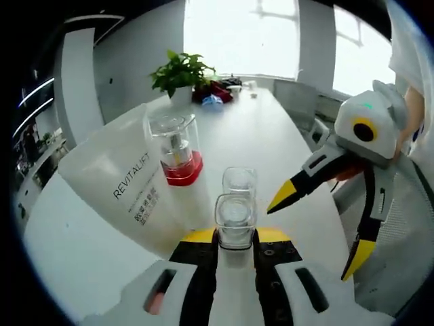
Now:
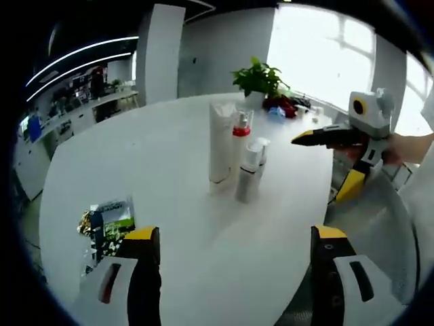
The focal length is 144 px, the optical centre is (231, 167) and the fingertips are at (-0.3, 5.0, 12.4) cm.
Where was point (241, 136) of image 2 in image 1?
[190, 184]
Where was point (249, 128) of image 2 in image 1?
[198, 159]
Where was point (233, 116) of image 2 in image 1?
[155, 143]
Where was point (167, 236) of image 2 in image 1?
out of view
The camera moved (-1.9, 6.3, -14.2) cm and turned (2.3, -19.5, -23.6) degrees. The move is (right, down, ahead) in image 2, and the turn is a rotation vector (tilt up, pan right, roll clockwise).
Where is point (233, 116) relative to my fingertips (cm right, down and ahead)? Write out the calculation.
In image 1: (155, 143)
Lens distortion: significant, but it mostly cancels in the depth
Without the rotation = (155, 143) rotated by (-2.3, 19.5, 23.6) degrees = (222, 135)
Parallax in y = 135 - 116 = 19 px
Pixels from centre = 135 - 167 = -32 px
Depth = (focal length * move down - pixels from centre * move ahead) / parallax = (144 * 6.3 - (-32) * (-14.2)) / 19 = (907.2 - 454.4) / 19 = 452.8 / 19 = 23.8 cm
Right of the camera: about 0.4 cm
Down from the camera: about -8.8 cm
From the fingertips = (right, down, depth) - fingertips = (0.4, -8.8, 23.8) - (-0.3, 5.0, 12.4) = (0.7, -13.8, 11.4) cm
Between the fingers? no
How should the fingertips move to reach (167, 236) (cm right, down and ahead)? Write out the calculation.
In image 1: out of view, so can't triangulate
Depth: about 20.8 cm
Right of the camera: about -10.8 cm
Down from the camera: about 11.7 cm
From the fingertips = (right, down, depth) - fingertips = (-10.8, 11.7, 20.8) - (-0.3, 5.0, 12.4) = (-10.5, 6.7, 8.4) cm
Between the fingers? no
